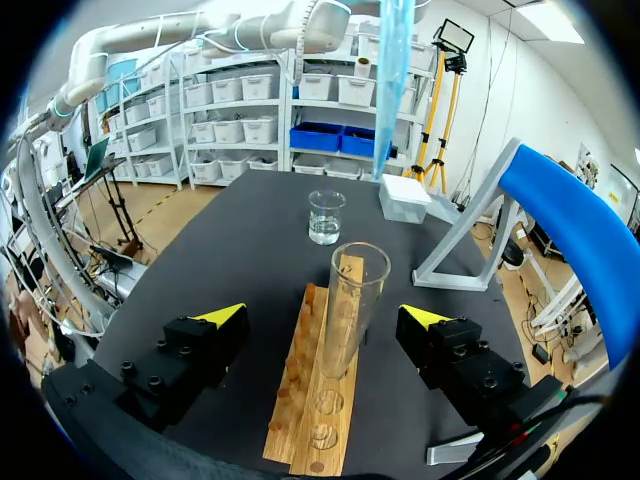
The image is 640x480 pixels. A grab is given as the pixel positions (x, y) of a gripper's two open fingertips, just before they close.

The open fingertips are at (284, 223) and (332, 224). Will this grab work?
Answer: No

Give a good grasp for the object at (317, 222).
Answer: [[303, 210], [348, 214]]

